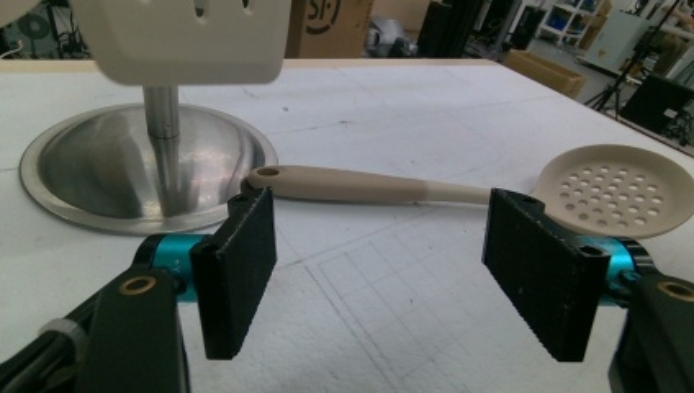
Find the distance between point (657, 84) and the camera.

roughly 231.0cm

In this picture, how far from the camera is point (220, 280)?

roughly 6.9cm

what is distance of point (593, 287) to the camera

roughly 6.9cm

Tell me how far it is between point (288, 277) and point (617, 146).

roughly 30.0cm

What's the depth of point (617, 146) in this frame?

roughly 30.3cm

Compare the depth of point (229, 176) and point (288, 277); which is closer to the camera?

point (288, 277)

